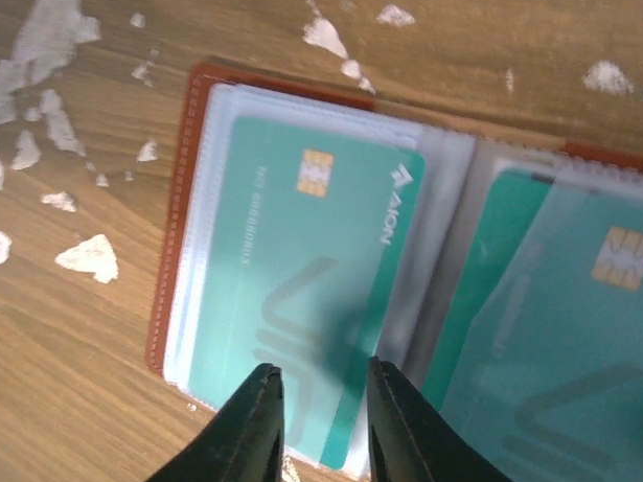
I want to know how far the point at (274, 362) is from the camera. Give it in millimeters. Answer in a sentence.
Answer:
It's roughly 114 millimetres from the lens.
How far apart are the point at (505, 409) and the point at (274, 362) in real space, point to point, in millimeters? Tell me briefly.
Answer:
60 millimetres or so.
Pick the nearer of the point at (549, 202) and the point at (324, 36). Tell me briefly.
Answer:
the point at (549, 202)
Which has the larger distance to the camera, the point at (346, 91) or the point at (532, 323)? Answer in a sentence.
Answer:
The farther one is the point at (346, 91).
